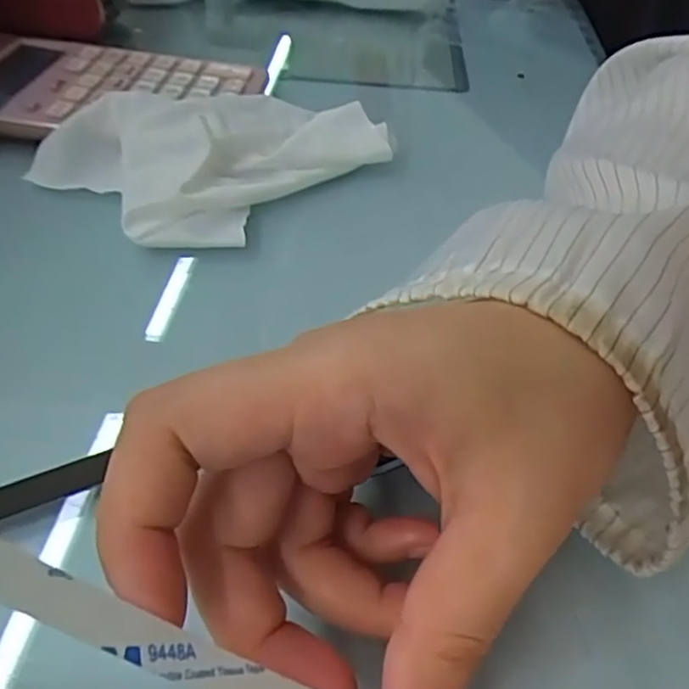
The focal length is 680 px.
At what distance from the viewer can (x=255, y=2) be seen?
537mm

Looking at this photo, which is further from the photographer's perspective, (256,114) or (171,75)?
(171,75)

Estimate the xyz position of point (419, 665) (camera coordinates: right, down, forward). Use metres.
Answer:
(0.015, 0.065, 0.137)

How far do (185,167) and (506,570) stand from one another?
23.6 centimetres

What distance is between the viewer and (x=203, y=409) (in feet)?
0.43

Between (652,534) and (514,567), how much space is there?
7.1cm

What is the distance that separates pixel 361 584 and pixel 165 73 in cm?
32.9

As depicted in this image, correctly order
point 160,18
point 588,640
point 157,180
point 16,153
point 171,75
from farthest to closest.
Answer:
point 160,18
point 171,75
point 16,153
point 157,180
point 588,640

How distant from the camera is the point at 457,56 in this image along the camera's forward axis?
0.47 meters

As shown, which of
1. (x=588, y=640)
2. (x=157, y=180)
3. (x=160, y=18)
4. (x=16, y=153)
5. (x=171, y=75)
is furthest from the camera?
(x=160, y=18)

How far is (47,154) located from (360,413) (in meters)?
0.26

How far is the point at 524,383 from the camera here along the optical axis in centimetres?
14.1

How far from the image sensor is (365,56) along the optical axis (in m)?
0.55

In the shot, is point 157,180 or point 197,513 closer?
point 197,513

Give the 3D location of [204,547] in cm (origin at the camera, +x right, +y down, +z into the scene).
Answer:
(-3.0, 4.4, 14.7)

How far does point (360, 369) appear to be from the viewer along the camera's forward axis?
0.443ft

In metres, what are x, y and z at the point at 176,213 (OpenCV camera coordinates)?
(-0.071, -0.056, 0.289)

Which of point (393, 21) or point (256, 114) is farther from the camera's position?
point (393, 21)

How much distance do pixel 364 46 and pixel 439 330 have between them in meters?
0.47

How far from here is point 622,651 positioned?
0.571 ft

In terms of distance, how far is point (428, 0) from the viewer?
1.728 feet

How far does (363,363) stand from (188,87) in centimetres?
29.7

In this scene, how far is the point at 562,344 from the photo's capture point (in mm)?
146
